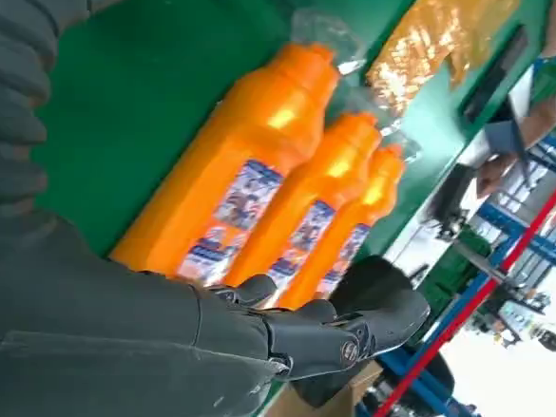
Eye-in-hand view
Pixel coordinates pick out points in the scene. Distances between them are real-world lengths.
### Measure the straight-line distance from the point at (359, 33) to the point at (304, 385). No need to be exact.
60 cm.

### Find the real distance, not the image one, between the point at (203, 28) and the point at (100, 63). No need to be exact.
7 cm.

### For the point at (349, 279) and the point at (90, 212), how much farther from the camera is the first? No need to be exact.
39 cm.

